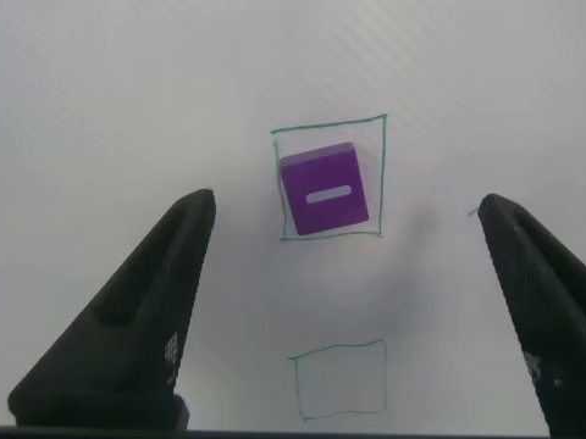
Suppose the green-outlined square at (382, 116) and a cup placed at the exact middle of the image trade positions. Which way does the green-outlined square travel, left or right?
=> left
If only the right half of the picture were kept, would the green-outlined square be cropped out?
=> no
